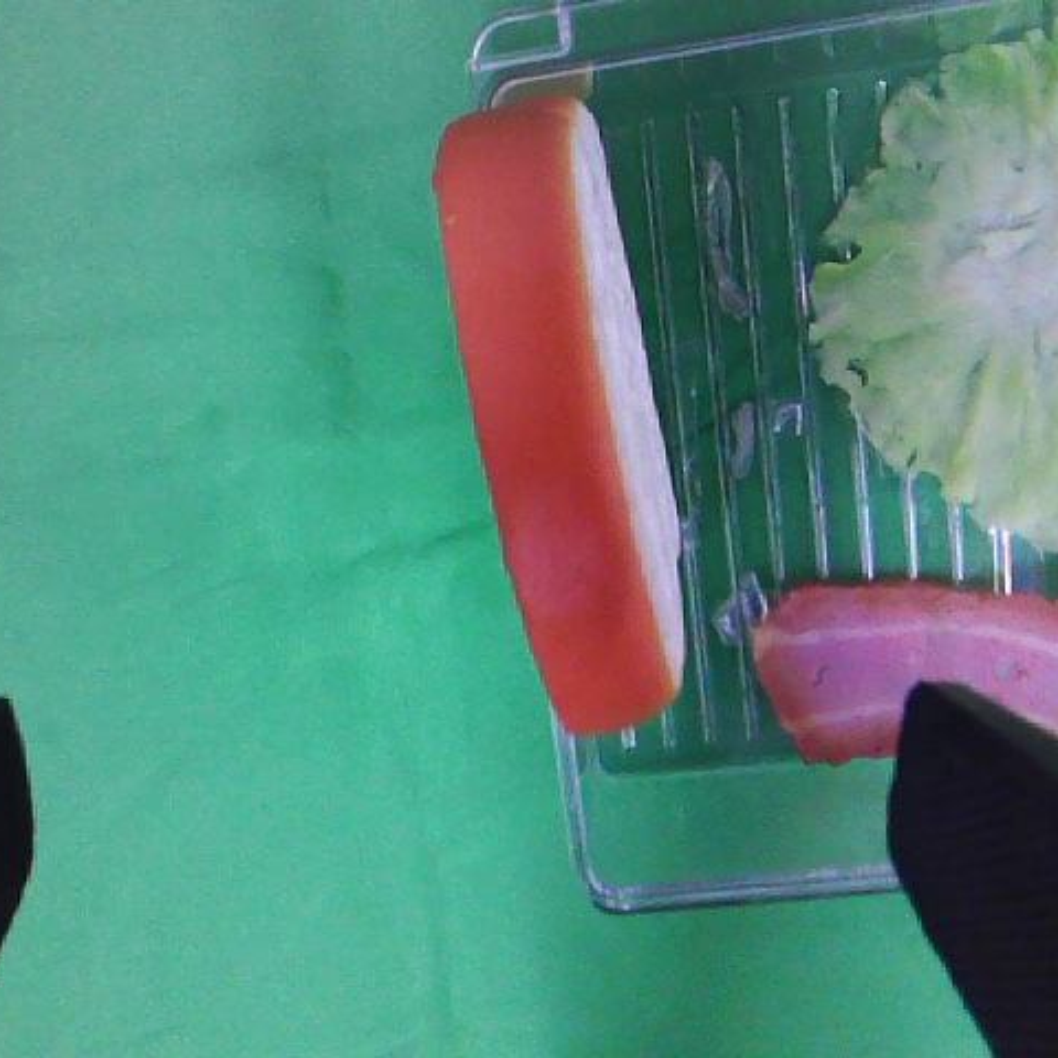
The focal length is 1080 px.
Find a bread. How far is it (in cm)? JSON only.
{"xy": [538, 274], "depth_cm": 14.4}
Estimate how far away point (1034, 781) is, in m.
0.10
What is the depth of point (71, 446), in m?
0.30
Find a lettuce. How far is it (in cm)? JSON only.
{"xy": [988, 325], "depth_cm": 26.6}
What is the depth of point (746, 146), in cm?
26.8
